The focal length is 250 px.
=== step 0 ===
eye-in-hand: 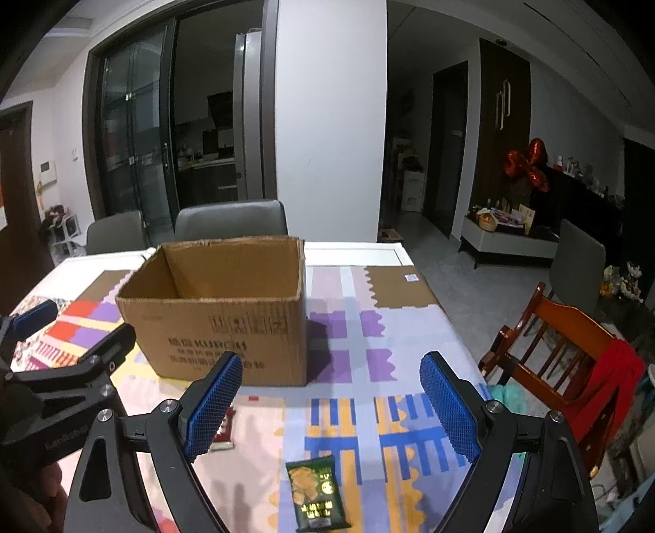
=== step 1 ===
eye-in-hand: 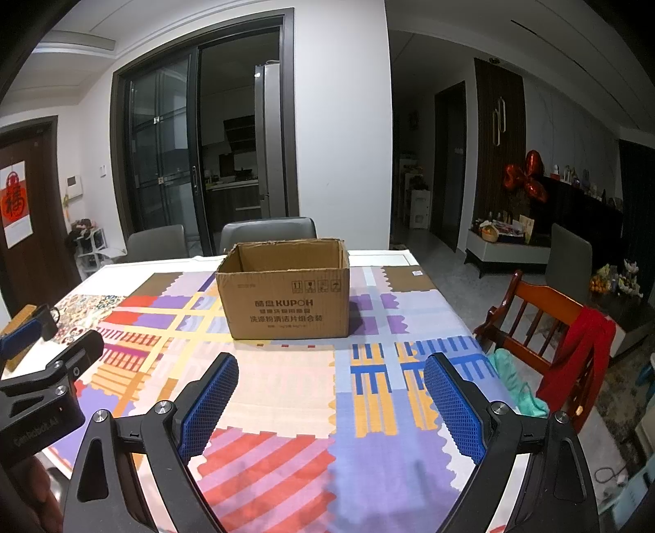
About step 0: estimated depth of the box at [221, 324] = 243 mm
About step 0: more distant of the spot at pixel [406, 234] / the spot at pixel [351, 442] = The spot at pixel [406, 234]
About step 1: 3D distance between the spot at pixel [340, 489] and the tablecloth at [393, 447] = 91 mm
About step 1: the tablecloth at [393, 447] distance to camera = 278 mm
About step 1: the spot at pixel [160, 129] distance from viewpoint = 1333 mm
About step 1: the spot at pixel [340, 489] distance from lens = 229 mm
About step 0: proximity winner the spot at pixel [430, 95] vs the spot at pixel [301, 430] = The spot at pixel [301, 430]
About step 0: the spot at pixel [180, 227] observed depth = 700 mm
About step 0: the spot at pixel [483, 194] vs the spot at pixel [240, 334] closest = The spot at pixel [240, 334]
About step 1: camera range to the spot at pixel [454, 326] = 494 mm
